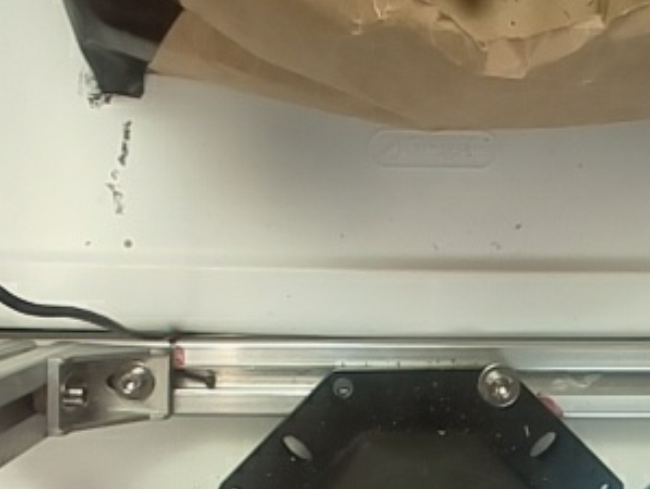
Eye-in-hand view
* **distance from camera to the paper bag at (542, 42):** 6 inches.
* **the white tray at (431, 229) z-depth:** 12 inches.
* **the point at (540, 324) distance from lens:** 12 inches.
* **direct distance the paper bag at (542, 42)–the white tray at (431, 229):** 6 inches.
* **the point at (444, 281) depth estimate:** 12 inches.
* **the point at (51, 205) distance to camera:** 12 inches.
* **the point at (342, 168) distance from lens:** 12 inches.
